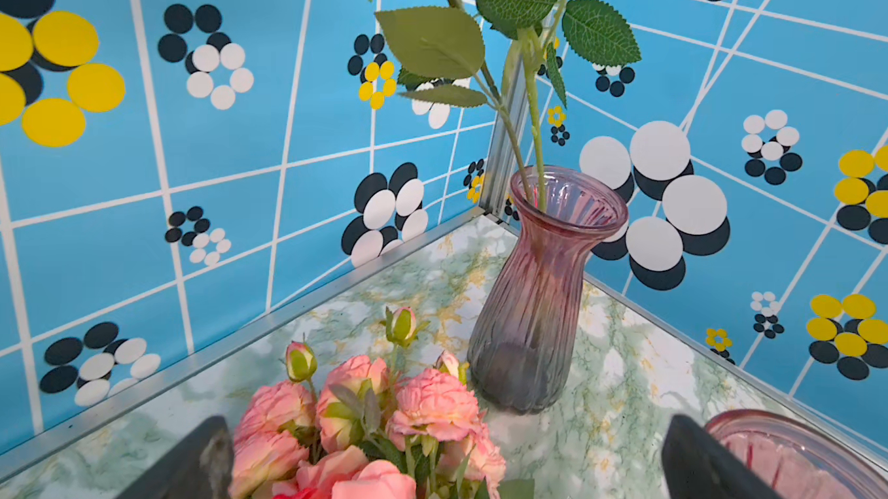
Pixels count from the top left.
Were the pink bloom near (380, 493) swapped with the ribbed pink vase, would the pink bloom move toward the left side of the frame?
no

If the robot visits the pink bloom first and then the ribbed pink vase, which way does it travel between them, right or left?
right

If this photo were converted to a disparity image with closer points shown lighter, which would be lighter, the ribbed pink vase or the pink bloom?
the pink bloom

